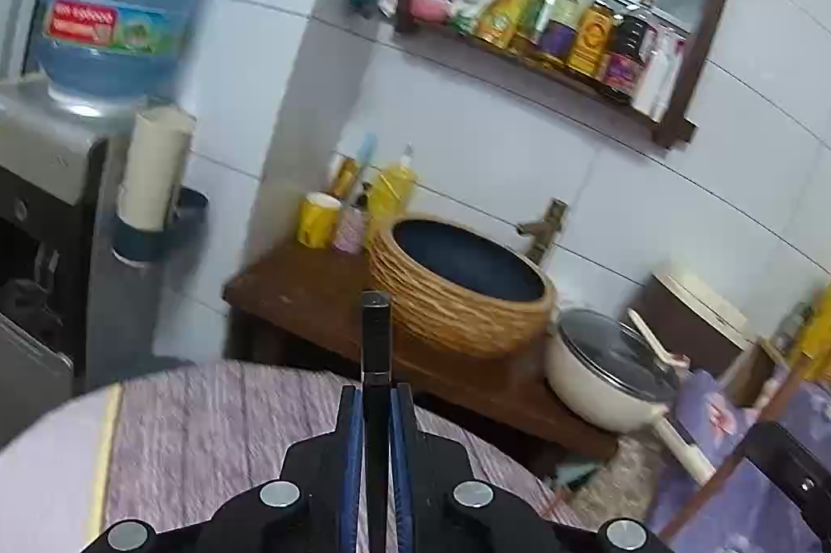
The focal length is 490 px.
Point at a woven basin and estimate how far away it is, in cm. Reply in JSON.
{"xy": [462, 290], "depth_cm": 79.7}
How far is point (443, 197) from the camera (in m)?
1.18
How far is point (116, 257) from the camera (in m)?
0.75
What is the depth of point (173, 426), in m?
0.52
